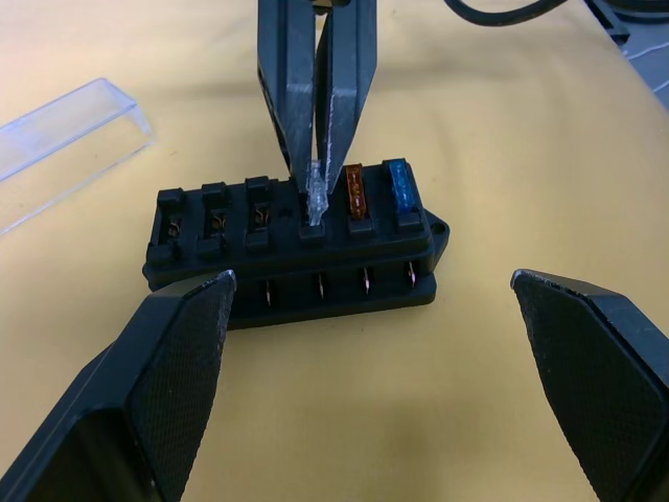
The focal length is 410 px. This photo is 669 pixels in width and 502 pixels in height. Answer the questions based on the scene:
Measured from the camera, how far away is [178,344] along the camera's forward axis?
2.72 inches

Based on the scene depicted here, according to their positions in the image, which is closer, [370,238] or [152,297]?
[152,297]

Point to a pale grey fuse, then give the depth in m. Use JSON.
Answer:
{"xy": [317, 188], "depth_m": 0.123}

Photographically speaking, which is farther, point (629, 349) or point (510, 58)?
point (510, 58)

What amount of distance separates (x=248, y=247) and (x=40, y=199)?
0.431ft

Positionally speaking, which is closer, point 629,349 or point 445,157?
point 629,349

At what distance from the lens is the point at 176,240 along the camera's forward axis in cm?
13.4

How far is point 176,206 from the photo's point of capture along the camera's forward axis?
139mm

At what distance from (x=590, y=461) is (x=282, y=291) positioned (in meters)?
0.091

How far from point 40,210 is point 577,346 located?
0.700ft

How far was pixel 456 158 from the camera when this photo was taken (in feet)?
0.583

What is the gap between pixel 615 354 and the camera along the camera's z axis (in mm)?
65

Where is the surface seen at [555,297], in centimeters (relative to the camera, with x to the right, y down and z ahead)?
(4.5, 0.9, 8.3)

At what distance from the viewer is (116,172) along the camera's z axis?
196 millimetres

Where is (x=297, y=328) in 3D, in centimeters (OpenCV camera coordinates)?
(-1.2, 2.6, 14.1)

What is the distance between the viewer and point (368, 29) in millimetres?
121

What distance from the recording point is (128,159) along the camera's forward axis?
200 millimetres
